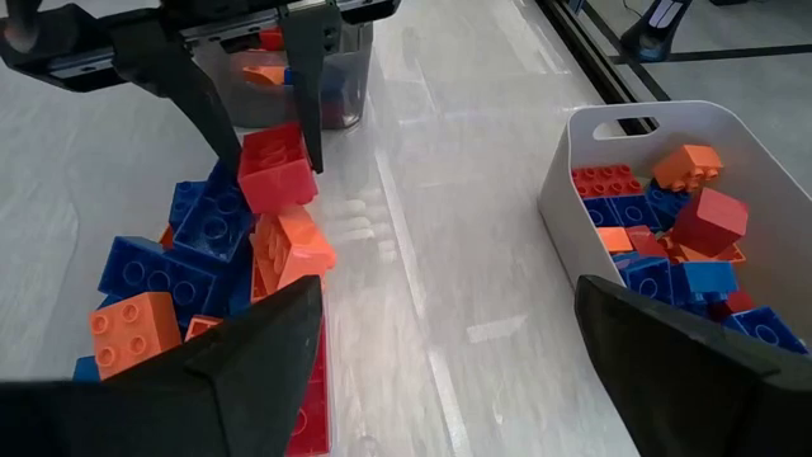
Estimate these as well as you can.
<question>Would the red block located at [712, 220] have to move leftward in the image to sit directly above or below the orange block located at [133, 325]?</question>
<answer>yes</answer>
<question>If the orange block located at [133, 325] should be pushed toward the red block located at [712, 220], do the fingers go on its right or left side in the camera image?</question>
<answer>left</answer>
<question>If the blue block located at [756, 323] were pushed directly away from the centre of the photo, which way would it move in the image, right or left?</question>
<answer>right</answer>
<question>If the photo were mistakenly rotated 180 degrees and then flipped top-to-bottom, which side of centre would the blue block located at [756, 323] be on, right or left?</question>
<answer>left</answer>
